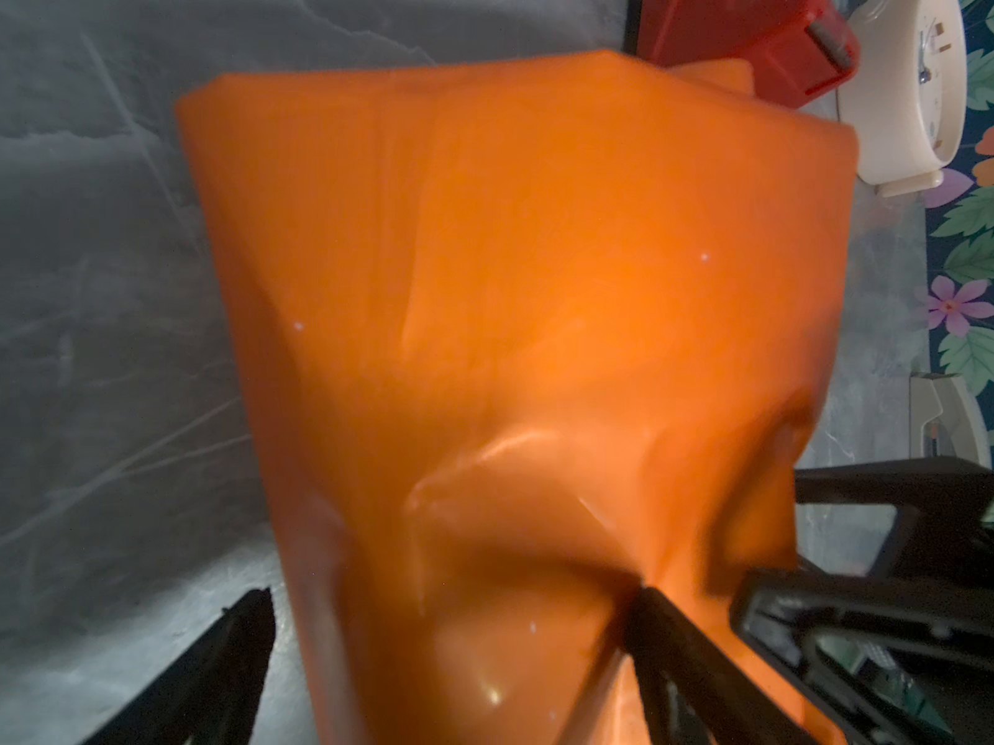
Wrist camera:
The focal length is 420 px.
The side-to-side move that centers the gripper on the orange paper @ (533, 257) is 1.3cm to the right.
